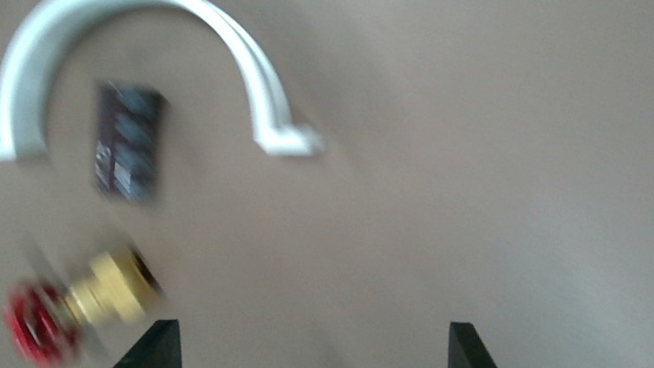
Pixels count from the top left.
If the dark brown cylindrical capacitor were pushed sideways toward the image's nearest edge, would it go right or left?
Left.
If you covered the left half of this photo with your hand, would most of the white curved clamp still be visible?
No.
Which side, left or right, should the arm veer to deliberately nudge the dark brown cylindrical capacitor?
Left.
